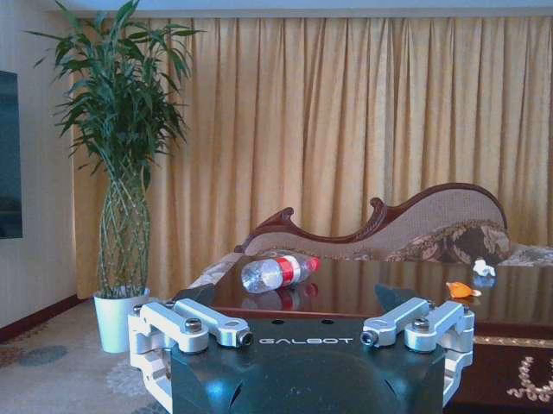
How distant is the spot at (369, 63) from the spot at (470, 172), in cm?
Around 115.5cm, point to point.
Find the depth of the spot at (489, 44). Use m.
Estimated at 2.577m.
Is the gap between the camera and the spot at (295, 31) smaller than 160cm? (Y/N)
N
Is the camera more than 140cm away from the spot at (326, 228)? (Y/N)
Y
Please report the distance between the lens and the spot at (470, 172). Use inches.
About 103.9in.
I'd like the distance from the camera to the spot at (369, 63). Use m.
It's roughly 2.605m from the lens.
